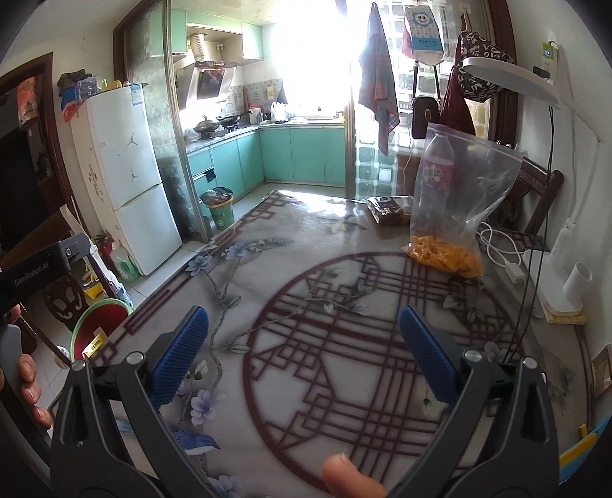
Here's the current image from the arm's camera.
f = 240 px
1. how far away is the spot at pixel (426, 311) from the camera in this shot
From the viewpoint of this photo, the spot at pixel (426, 311) is 32.3 centimeters away.
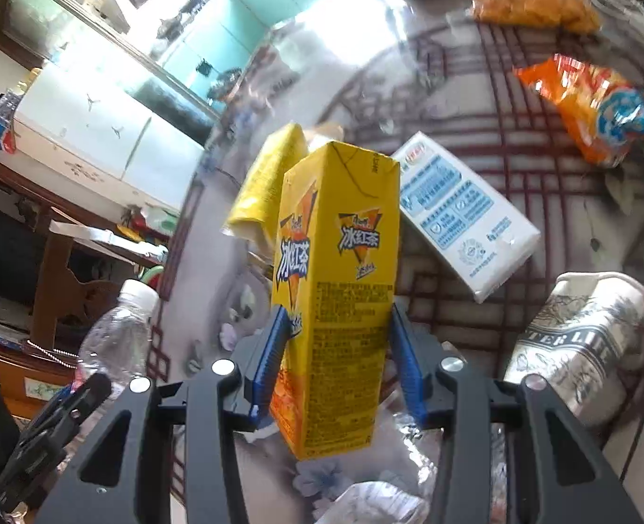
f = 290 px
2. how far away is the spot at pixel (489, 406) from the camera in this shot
From the viewpoint of this photo, the spot at pixel (489, 406) is 5.9 centimeters away.
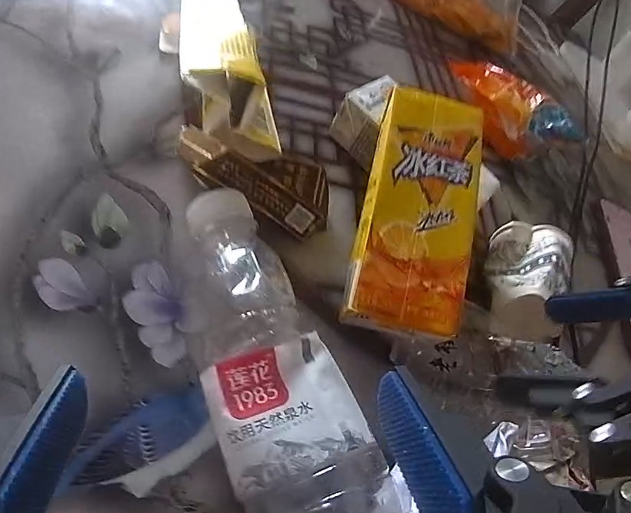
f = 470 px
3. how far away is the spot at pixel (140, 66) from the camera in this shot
From the viewpoint of this photo, the spot at pixel (140, 66) is 29.1 centimeters away.
